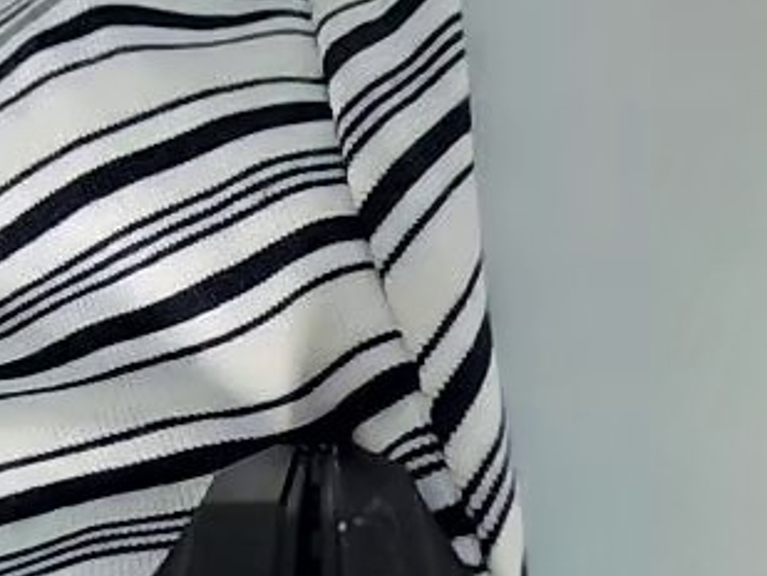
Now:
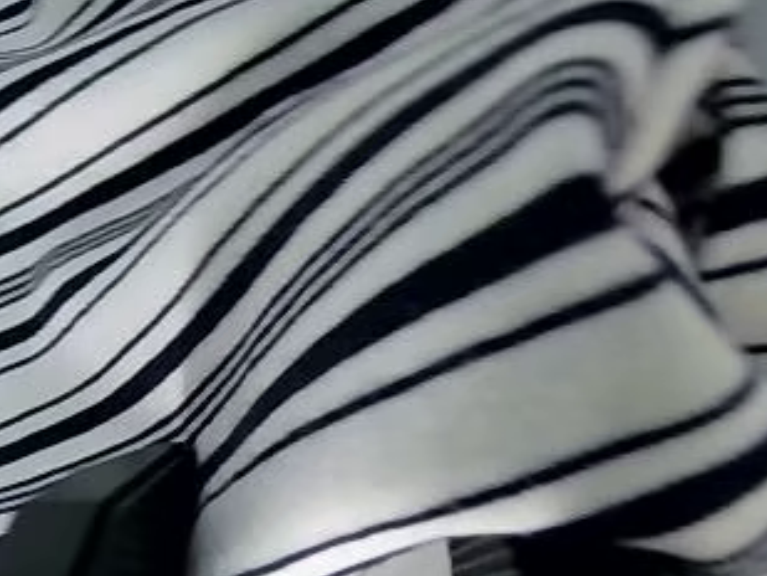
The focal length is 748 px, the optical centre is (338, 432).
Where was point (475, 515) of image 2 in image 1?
moved
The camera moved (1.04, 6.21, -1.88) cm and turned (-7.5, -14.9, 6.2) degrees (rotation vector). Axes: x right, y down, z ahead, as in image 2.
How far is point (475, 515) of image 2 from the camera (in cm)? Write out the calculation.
Same point in image 1: it moved, so can't triangulate
Depth ≈ 6.5 cm
